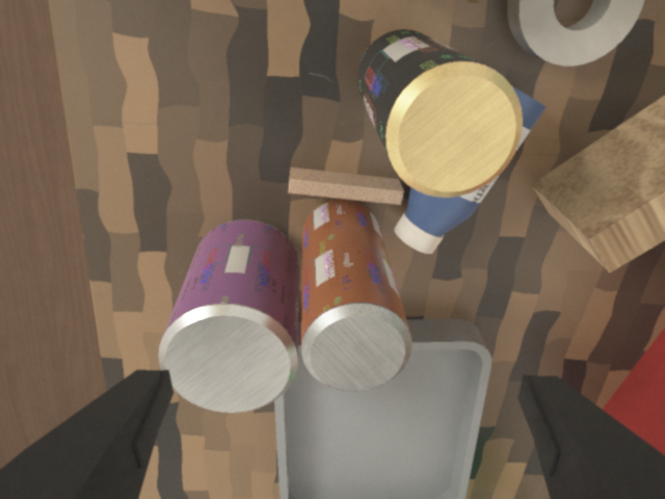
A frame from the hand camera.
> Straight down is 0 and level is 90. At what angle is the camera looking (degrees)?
28 deg
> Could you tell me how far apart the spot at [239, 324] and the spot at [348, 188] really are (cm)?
11.3cm
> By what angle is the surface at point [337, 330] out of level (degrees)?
0 deg
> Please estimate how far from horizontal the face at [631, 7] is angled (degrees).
0 deg
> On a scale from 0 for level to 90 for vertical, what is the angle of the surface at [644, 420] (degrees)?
90 deg
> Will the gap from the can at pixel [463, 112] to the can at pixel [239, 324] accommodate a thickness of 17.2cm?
No
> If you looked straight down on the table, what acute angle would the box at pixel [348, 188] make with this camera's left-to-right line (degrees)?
7 deg
